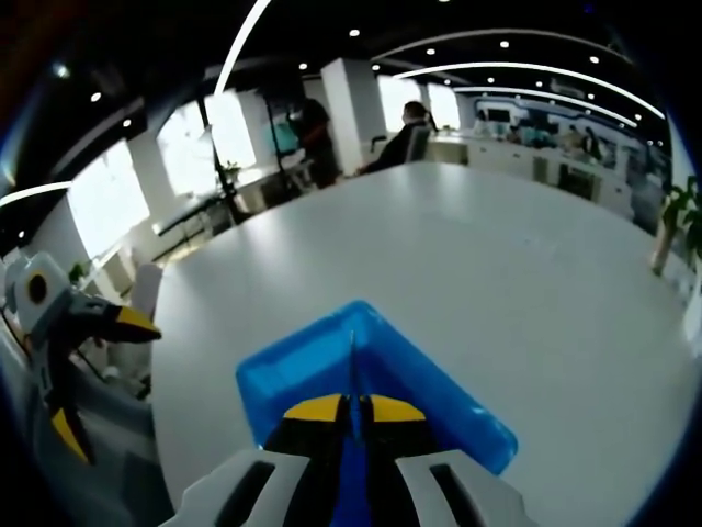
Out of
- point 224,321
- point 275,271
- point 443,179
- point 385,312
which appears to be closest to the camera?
point 385,312

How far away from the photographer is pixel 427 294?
0.898ft

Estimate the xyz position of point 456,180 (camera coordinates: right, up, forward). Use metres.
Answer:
(0.347, 0.339, 0.679)

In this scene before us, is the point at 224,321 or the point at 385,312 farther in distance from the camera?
the point at 224,321

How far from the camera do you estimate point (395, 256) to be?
0.35 m

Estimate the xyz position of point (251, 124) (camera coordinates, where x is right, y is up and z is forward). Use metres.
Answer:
(-1.755, 2.690, 3.058)

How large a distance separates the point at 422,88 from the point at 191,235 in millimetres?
5628

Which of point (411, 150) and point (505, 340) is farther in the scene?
point (411, 150)

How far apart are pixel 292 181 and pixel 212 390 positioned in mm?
2420

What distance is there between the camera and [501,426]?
9.2 cm

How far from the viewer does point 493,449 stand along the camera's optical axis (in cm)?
9.5

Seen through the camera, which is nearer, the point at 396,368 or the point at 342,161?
the point at 396,368

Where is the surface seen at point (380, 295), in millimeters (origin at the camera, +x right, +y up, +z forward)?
(32, -18, 288)

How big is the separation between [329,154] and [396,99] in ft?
9.49

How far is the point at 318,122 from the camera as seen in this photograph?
2049mm

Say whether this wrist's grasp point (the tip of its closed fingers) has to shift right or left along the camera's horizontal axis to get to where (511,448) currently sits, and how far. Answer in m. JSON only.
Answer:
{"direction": "right", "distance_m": 0.082}

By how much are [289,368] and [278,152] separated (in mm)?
1829

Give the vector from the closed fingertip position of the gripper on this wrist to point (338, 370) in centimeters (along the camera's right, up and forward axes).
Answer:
(-1.9, -2.1, 8.0)

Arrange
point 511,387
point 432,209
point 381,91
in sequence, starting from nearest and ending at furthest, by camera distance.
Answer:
point 511,387
point 432,209
point 381,91

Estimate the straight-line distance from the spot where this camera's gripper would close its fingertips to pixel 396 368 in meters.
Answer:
0.07

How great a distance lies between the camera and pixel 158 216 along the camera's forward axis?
9.049ft

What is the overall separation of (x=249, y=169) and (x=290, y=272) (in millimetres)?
3978

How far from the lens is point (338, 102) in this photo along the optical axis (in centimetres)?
321.2

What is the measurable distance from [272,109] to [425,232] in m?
1.86

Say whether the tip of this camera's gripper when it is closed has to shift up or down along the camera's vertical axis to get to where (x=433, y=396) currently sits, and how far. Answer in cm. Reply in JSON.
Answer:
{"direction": "down", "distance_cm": 2.0}

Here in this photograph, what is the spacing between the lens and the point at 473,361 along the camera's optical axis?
189 mm

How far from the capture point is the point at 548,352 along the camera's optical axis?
0.17 meters
